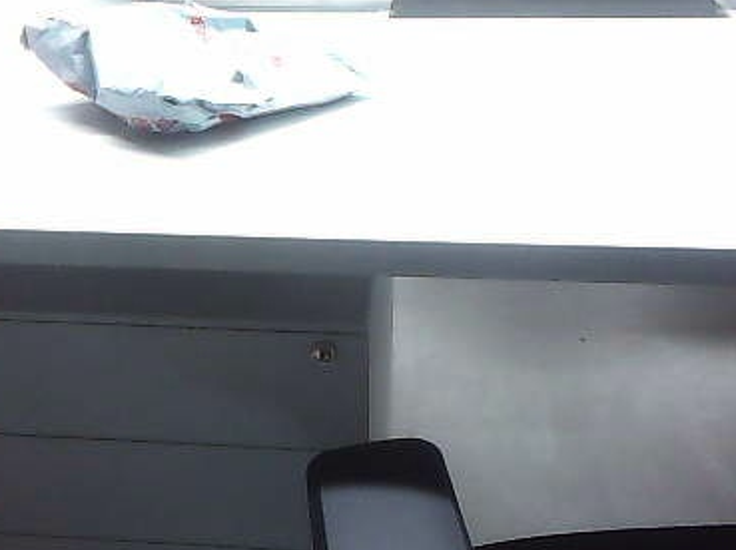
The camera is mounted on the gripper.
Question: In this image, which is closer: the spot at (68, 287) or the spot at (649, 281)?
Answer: the spot at (649, 281)

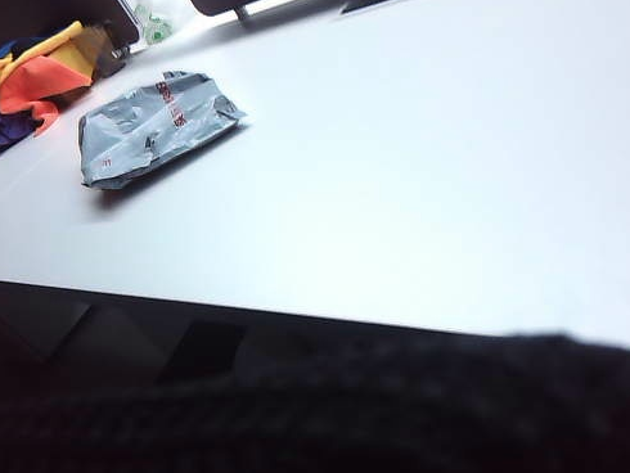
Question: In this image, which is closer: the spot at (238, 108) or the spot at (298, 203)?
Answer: the spot at (298, 203)

